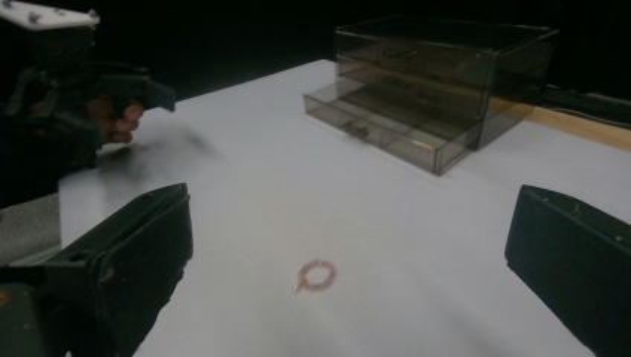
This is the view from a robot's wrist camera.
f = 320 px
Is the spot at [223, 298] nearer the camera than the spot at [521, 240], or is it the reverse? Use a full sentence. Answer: Measured from the camera, the closer of the spot at [223, 298] and the spot at [521, 240] is the spot at [521, 240].
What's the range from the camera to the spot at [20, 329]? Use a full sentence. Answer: The distance from the camera to the spot at [20, 329] is 4.8 centimetres.
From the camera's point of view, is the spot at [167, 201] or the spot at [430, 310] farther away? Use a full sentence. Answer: As for the spot at [430, 310] and the spot at [167, 201], the farther away is the spot at [430, 310].
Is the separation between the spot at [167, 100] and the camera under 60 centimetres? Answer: Yes
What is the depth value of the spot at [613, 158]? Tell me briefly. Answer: The depth of the spot at [613, 158] is 32.2 centimetres.
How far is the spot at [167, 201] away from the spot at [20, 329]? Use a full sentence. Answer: From the spot at [167, 201] to the spot at [20, 329] it is 3.6 centimetres.
